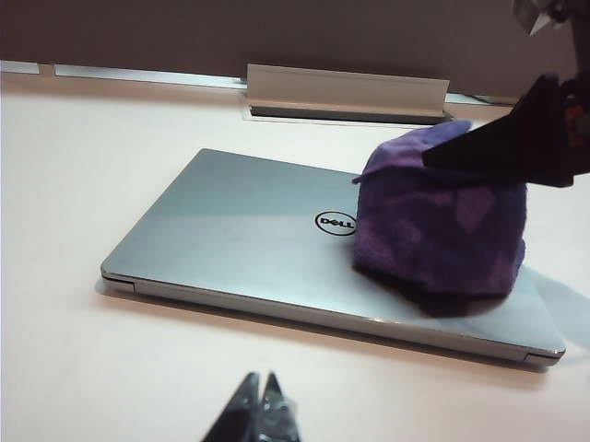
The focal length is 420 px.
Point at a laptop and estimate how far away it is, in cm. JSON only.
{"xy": [249, 234], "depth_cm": 34.4}
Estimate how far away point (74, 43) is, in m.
0.649
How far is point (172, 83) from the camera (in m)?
0.722
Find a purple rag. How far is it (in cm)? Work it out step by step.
Pixel: (439, 229)
Opposite edges: (439, 124), (439, 292)
Size in the image = 292 − 124 = 168 px
Actual size ≈ 12.7 cm
Distance = focal length × actual size / size in the image = 420 × 12.7 / 168 = 31.8 cm
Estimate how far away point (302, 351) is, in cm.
27.6
